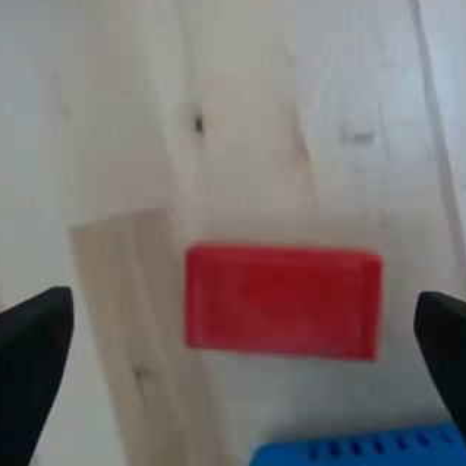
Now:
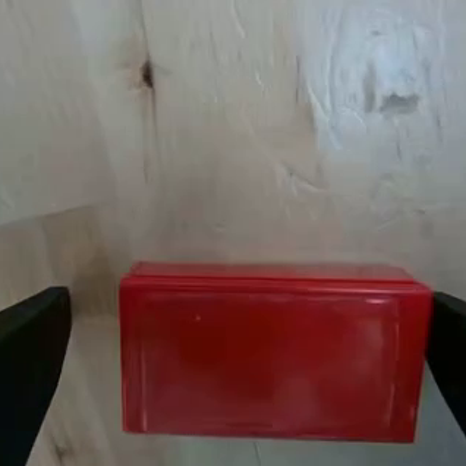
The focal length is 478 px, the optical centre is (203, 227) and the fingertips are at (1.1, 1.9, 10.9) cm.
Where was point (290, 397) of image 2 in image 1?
[292, 327]
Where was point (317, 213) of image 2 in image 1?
[311, 211]
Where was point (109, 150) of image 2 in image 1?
[173, 172]
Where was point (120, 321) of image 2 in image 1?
[181, 276]
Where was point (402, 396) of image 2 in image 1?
[366, 330]
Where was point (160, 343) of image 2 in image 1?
[205, 289]
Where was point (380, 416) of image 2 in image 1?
[352, 342]
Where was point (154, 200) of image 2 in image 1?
[203, 203]
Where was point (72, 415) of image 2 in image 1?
[146, 347]
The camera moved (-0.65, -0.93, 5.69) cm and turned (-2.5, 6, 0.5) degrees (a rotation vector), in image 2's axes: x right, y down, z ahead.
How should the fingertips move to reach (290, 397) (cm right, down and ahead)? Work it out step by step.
Match in image 1: (292, 327)
Lens distortion: small
With the camera's turn undone = (292, 327) rotated by (2.5, -6, -0.5) degrees = (241, 304)
Disparity in y = 304 - 397 = -93 px
Pixels from centre = 304 - 227 = 77 px
Depth = (focal length * move down - pixels from centre * move ahead) / disparity = (478 * (-0.93) - 77 * 5.69) / (-93) = (-444.54 - 438.13) / (-93) = -882.67 / (-93) = 9.5 cm
Right of the camera = (x - centre x) * depth / focal length = (290 - 203) * 9.5 / 478 = 1.7 cm
Down from the camera = (y - centre y) * depth / focal length = (397 - 227) * 9.5 / 478 = 3.4 cm
From the fingertips = (right, down, depth) - fingertips = (1.7, 3.4, 9.5) - (1.1, 1.9, 10.9) = (0.6, 1.5, -1.4) cm
Between the fingers? yes
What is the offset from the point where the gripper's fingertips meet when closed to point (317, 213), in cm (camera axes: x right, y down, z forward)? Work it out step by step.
Match in image 1: (311, 211)
Lens distortion: small
With the camera's turn undone = (311, 211) rotated by (2.5, -6, -0.5) degrees = (259, 190)
Disparity in x = 259 - 317 = -58 px
Pixels from centre = 259 - 203 = 56 px
Depth = (focal length * move right - pixels from centre * move ahead) / disparity = (478 * (-0.65) - 56 * 5.69) / (-58) = (-310.7 - 318.64) / (-58) = -629.34 / (-58) = 10.9 cm
Right of the camera = (x - centre x) * depth / focal length = (317 - 203) * 10.9 / 478 = 2.6 cm
Down from the camera = (y - centre y) * depth / focal length = (213 - 227) * 10.9 / 478 = -0.3 cm
From the fingertips = (right, down, depth) - fingertips = (2.6, -0.3, 10.9) - (1.1, 1.9, 10.9) = (1.5, -2.2, 0.0) cm
Between the fingers? no
